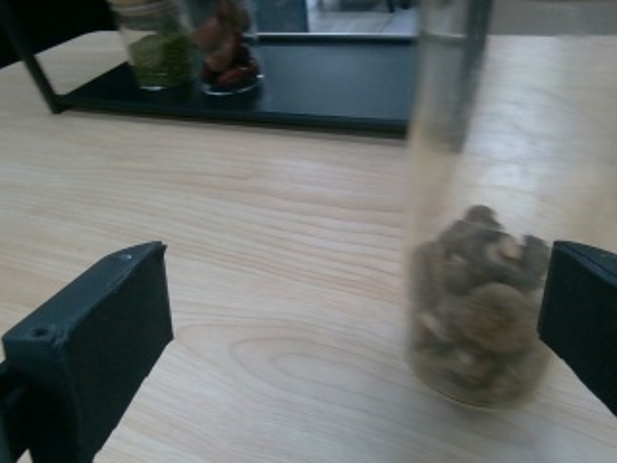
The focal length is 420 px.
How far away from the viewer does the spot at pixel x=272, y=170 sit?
30.4 centimeters
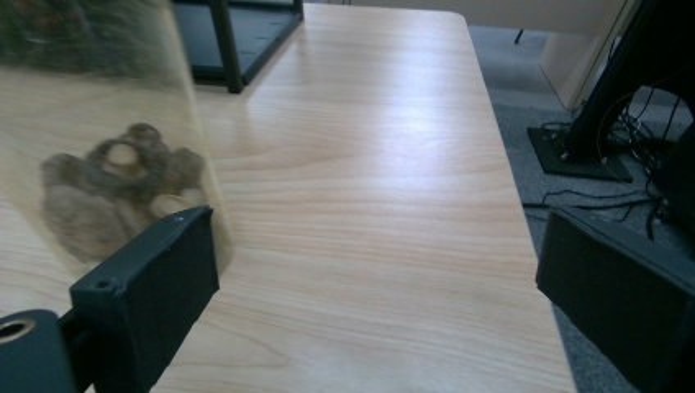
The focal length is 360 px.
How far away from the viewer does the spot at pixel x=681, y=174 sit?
106.4 centimeters
